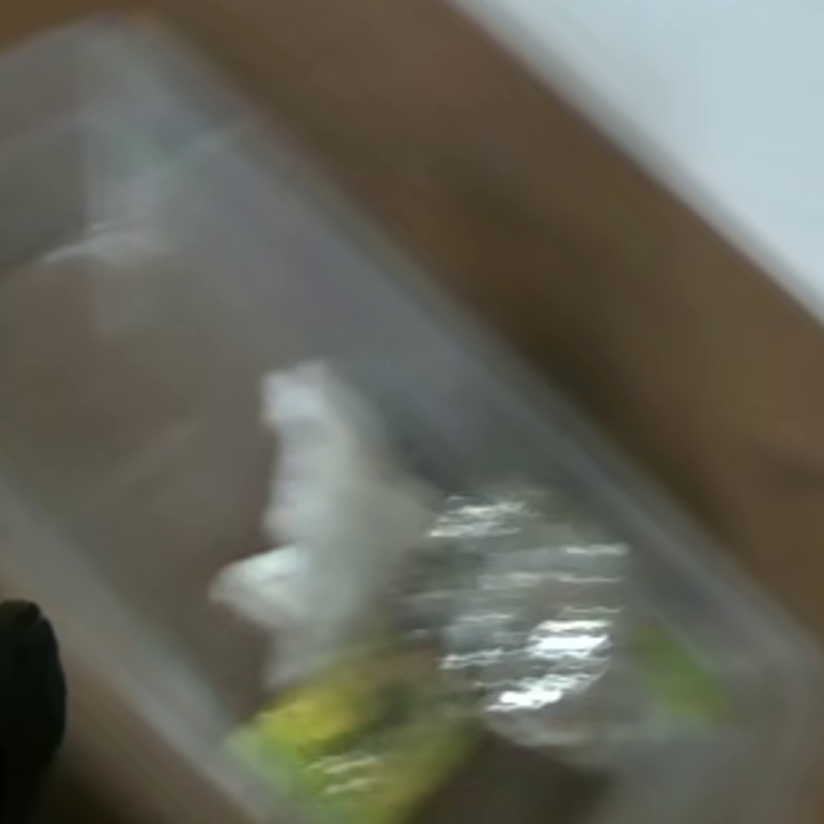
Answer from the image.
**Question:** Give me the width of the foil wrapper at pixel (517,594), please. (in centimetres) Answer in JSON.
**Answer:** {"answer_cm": 8.7}

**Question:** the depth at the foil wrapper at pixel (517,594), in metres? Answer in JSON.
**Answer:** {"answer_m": 0.300}

